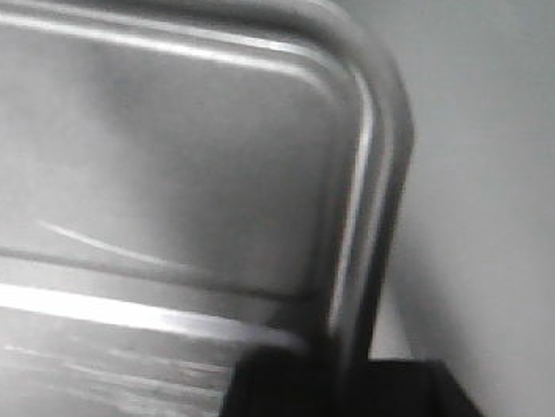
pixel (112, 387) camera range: 13.4 cm
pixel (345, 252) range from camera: 12.1 cm
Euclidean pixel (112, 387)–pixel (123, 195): 3.3 cm
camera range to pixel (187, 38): 11.5 cm
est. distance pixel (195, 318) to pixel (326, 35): 5.1 cm
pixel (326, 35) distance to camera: 11.1 cm
